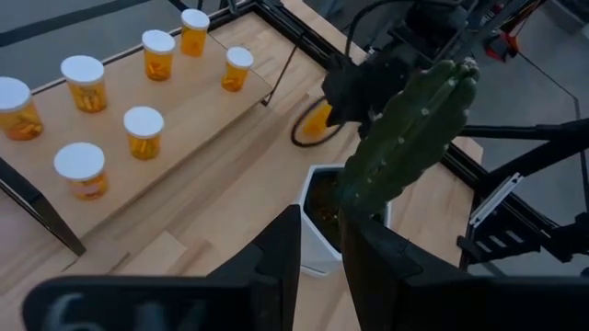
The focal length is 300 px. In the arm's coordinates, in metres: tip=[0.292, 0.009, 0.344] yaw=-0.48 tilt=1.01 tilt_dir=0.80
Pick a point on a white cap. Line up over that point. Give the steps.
White cap: at (78, 161)
Spot straight below the gripper: (190, 326)
Offset right in the image ≈ -0.158 m
Offset up in the image ≈ 0.139 m
Image right, in the arm's axes = (cos(yaw), sin(yaw)) = (cos(-0.48), sin(-0.48)) = (0.887, -0.462)
Image up, in the arm's axes = (-sin(yaw), cos(yaw)) = (0.462, 0.887)
Move = offset right · image right + offset up · image up = -0.158 · (0.887, -0.462) + 0.139 · (0.462, 0.887) = (-0.076, 0.196) m
Target = tip + move = (0.292, 0.009) + (-0.076, 0.196) = (0.216, 0.205) m
Distance to move = √((-0.076)² + 0.196²) = 0.210 m
Lined up before moving (within 0.02 m)? 0.210 ≥ 0.02, so no
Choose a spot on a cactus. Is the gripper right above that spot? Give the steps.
Cactus: at (418, 127)
Spot straight below the gripper: (190, 326)
Offset right in the image ≈ 0.118 m
Offset up in the image ≈ 0.122 m
Image right, in the arm's axes = (cos(yaw), sin(yaw)) = (cos(-0.48), sin(-0.48)) = (0.887, -0.462)
Image up, in the arm's axes = (-sin(yaw), cos(yaw)) = (0.462, 0.887)
Move = offset right · image right + offset up · image up = 0.118 · (0.887, -0.462) + 0.122 · (0.462, 0.887) = (0.161, 0.054) m
Target = tip + move = (0.292, 0.009) + (0.161, 0.054) = (0.453, 0.063) m
Distance to move = √(0.161² + 0.054²) = 0.170 m
Lined up (within 0.02 m)? 0.170 ≥ 0.02, so no
